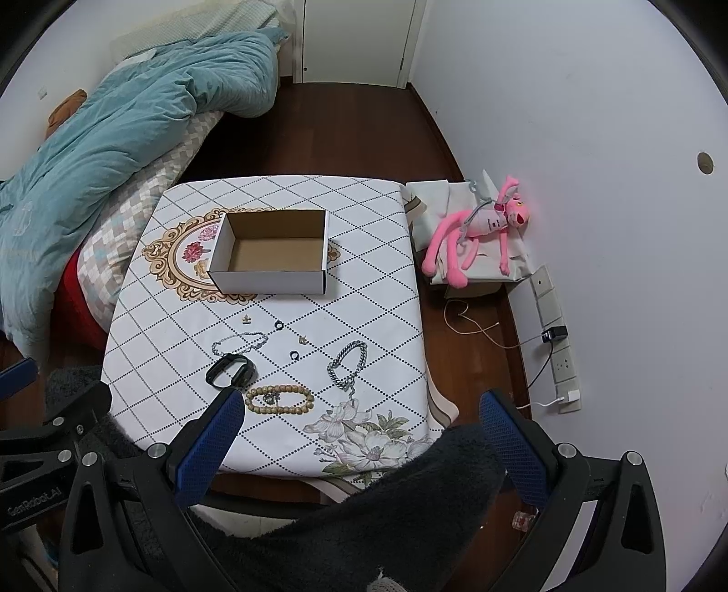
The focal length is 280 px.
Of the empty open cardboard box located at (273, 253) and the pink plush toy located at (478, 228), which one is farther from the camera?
the pink plush toy
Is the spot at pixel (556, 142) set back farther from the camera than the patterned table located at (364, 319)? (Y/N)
Y
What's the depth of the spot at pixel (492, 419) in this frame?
9.5 cm
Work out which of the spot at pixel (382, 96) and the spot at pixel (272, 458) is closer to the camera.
the spot at pixel (272, 458)
